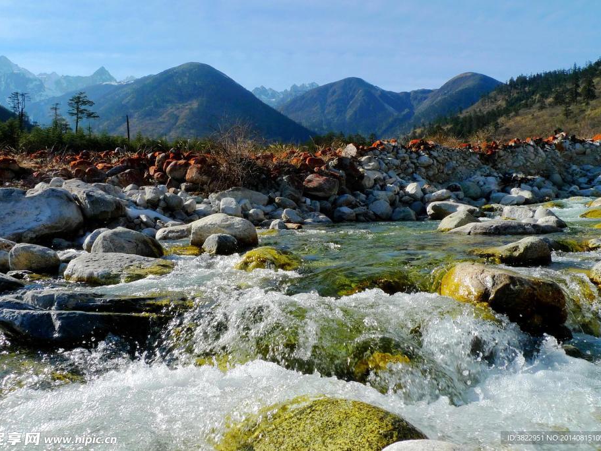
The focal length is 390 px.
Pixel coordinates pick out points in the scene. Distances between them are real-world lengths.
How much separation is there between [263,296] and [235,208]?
6.22 meters

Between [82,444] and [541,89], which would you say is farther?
[541,89]

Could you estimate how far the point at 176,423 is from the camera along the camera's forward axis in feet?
7.69

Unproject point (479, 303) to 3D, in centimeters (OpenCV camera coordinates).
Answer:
(170, 74, 363)

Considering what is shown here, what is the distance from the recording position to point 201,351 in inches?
126

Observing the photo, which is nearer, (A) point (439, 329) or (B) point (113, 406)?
(B) point (113, 406)

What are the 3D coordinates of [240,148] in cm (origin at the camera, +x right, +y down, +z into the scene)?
(-189, -243, 1243)

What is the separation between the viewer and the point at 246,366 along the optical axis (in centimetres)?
295

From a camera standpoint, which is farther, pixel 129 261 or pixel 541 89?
pixel 541 89

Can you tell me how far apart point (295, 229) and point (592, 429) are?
7206 mm

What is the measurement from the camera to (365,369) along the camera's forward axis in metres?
2.80

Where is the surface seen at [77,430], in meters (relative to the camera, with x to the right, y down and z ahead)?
(-1.25, 1.16, 2.25)

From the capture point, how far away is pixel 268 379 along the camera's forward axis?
2753mm

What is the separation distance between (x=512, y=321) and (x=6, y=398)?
392cm

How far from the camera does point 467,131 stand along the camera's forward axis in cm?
5324

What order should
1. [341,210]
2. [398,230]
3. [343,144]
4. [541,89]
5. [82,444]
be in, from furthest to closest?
[541,89] → [343,144] → [341,210] → [398,230] → [82,444]

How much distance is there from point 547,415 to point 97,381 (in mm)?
3017

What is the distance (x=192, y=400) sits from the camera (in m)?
2.57

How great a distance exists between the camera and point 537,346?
127 inches

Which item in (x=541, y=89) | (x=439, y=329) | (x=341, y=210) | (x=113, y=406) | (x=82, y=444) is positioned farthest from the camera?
(x=541, y=89)

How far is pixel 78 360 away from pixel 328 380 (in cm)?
194

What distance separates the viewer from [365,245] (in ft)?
22.3

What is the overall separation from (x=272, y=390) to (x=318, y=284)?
2086 mm
